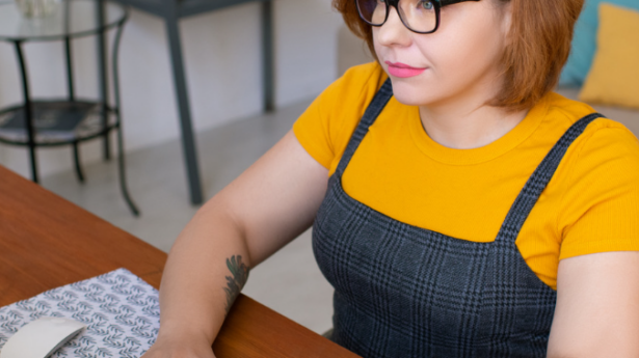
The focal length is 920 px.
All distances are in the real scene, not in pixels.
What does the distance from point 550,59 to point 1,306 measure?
0.70m

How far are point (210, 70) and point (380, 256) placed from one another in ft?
8.34

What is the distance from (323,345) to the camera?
1025 millimetres

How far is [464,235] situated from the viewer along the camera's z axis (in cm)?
108

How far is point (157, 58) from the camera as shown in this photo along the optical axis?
11.0 ft

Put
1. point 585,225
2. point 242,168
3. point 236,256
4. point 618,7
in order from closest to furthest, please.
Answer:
point 585,225, point 236,256, point 618,7, point 242,168

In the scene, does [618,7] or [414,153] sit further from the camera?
[618,7]

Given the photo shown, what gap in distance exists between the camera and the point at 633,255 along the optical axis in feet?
3.13

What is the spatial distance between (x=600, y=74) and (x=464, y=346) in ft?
5.76

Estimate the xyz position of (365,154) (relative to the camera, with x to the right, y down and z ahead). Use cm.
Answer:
(6, -3, 120)

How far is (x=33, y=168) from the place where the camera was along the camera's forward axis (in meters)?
2.64

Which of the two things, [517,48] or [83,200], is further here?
[83,200]

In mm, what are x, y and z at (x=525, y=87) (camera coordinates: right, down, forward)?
(239, -106, 1069)

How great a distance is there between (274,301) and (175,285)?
4.64 feet

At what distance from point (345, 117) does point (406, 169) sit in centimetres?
14

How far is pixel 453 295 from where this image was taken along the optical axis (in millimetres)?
1060

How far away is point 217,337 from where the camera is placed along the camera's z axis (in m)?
1.04

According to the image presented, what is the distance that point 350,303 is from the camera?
1.22m

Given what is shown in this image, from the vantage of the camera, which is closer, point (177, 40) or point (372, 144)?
point (372, 144)

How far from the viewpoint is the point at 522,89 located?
42.2 inches

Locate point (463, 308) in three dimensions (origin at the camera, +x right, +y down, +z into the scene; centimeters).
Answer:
(17, 15, 106)

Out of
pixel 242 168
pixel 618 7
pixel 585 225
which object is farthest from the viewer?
pixel 242 168

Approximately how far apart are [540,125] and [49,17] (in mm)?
1941
